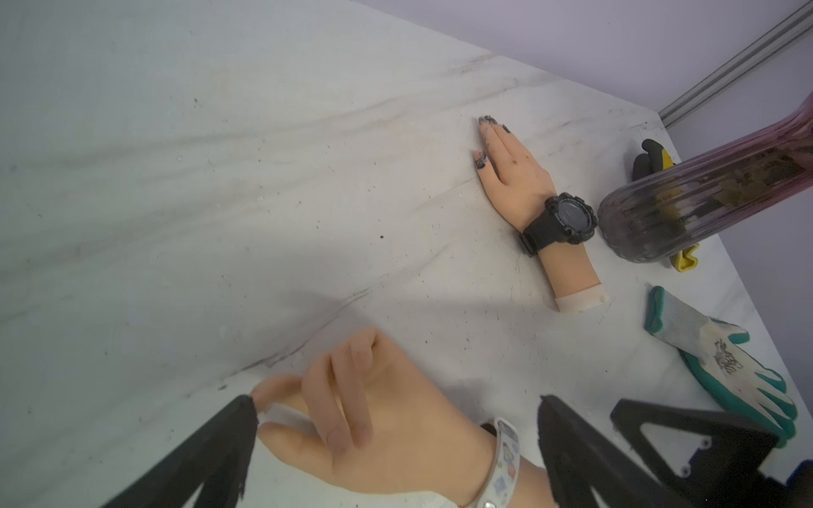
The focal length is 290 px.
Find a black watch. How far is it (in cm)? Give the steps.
Location: (565, 223)
Edge pixels: (547, 199), (563, 242)
Size in pixels = √((563 − 547)² + (242 − 199)²) = 46 px
Actual size ≈ 4.6 cm
Distance = focal length × actual size / size in pixels = 290 × 4.6 / 46 = 29.0 cm
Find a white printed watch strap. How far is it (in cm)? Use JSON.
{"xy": [498, 491], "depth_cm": 18.1}
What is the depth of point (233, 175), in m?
0.249
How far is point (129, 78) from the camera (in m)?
0.249
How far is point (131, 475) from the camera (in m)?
0.165
